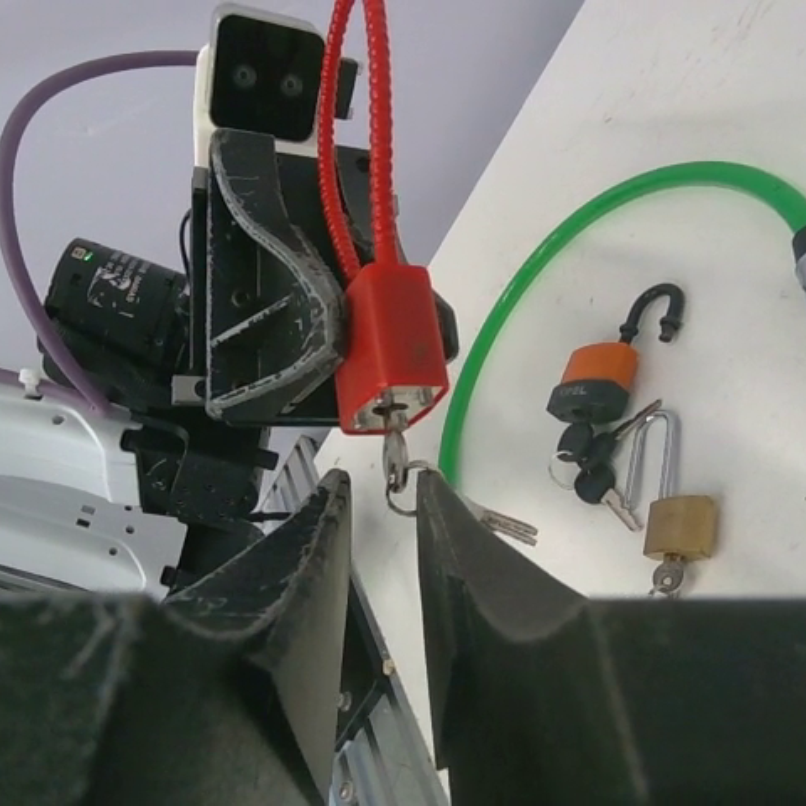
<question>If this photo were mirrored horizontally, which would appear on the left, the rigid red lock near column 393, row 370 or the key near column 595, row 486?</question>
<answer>The key.</answer>
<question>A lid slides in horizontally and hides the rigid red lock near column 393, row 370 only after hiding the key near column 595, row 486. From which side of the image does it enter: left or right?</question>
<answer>Right.</answer>
